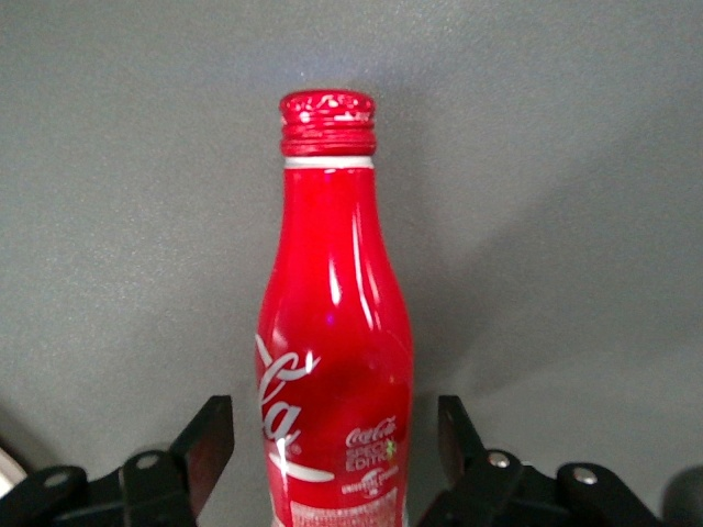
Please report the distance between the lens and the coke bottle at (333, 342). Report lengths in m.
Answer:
0.112
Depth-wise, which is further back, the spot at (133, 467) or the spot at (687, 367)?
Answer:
spot at (687, 367)
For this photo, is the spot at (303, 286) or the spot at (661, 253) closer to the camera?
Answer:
spot at (303, 286)
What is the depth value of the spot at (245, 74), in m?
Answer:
0.143
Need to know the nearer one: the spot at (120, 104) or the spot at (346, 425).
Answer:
spot at (346, 425)
